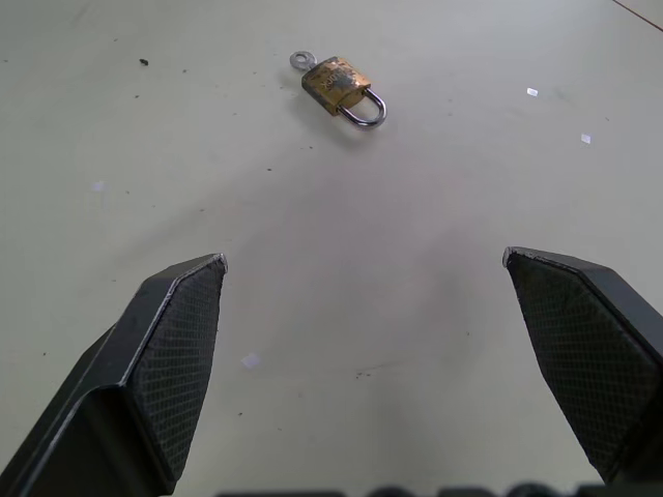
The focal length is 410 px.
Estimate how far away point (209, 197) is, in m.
0.15
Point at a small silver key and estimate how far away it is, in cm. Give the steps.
Pixel: (301, 59)
Edge pixels: (290, 61), (316, 61)
Size in pixels = 316 − 290 = 26 px
Real size ≈ 1.1 cm
Depth = focal length × real size ÷ size in pixels = 410 × 1.1 ÷ 26 = 17.3 cm
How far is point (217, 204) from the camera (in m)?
0.15
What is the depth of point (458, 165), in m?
0.16
